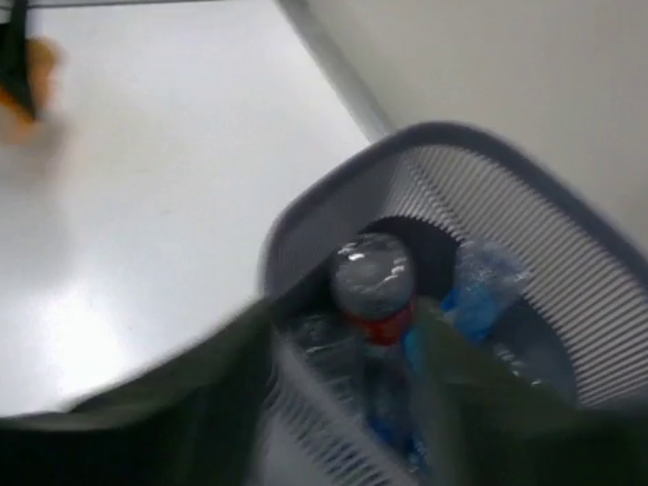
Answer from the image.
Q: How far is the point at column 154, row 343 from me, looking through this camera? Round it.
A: around 55 cm
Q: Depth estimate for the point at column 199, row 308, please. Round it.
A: around 58 cm
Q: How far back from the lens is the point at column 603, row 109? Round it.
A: around 52 cm
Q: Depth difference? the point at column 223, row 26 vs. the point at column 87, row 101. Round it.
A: around 15 cm
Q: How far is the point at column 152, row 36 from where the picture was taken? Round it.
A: around 79 cm
